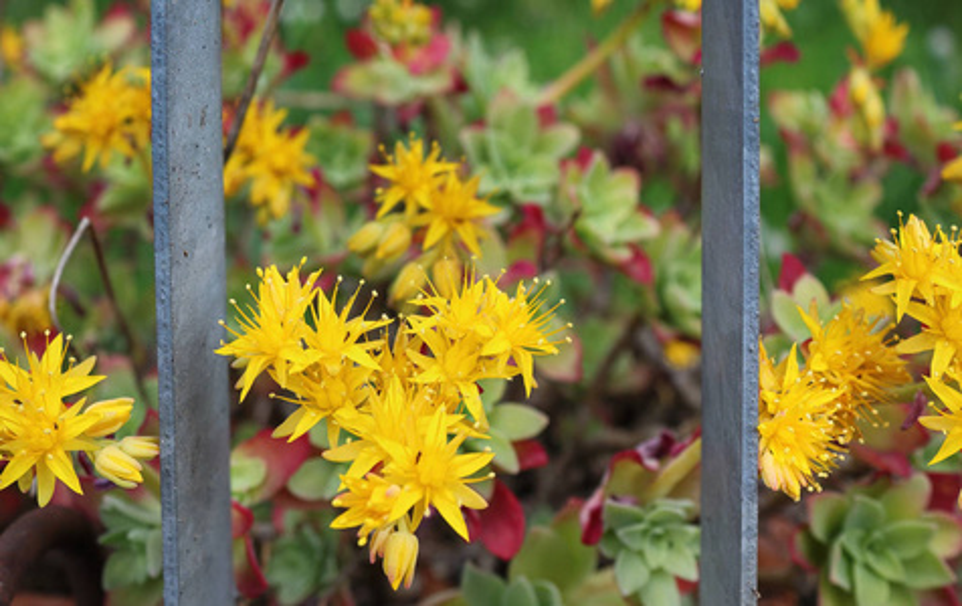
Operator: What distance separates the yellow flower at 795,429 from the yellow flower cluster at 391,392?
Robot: Roughly 8.6 centimetres in a straight line.
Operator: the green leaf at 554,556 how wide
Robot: 1.7 centimetres wide.
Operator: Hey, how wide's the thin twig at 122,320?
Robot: I'd say 0.2 centimetres.
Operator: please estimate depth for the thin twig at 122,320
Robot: Estimated at 41.6 centimetres.
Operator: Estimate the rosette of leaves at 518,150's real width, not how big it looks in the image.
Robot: Around 2.9 centimetres, I'd say.
